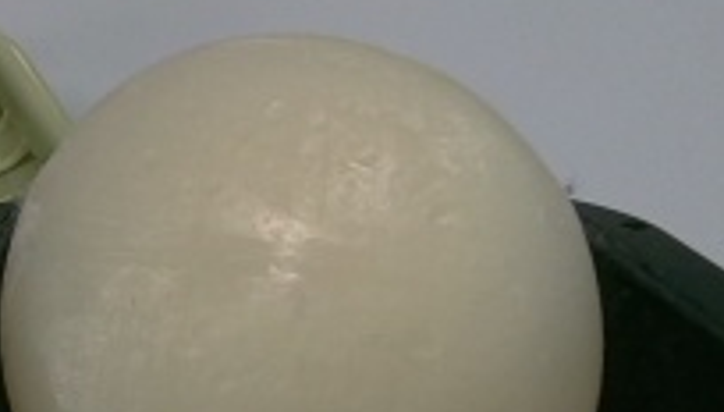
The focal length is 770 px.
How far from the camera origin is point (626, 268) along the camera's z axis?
0.281 ft

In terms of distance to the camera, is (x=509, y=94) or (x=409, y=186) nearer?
(x=409, y=186)

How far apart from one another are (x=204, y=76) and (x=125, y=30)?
165mm

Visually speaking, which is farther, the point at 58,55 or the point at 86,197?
the point at 58,55

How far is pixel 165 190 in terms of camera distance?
7.0 cm

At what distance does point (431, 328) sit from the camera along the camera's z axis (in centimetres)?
6.9

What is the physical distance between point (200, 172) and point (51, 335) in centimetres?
2.0

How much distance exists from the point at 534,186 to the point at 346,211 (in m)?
0.020

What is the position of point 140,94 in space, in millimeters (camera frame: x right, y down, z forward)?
(-23, -12, 77)

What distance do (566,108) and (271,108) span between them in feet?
0.606

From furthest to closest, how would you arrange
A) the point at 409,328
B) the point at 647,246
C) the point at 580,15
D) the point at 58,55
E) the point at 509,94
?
the point at 580,15, the point at 509,94, the point at 58,55, the point at 647,246, the point at 409,328

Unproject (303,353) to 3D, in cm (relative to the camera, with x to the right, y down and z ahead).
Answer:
(-0.5, 1.2, 6.6)

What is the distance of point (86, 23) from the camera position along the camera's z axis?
8.86 inches

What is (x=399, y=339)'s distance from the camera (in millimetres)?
68

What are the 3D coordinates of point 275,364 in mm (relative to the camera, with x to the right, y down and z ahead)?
(-7, 13, 65)

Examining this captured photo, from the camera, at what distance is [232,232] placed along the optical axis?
0.224ft

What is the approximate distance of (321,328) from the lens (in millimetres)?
67

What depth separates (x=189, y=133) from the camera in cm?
7.2

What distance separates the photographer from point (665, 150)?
9.62 inches

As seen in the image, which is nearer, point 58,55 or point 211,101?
point 211,101

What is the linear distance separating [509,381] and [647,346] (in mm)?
19

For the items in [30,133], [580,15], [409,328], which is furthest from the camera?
[580,15]
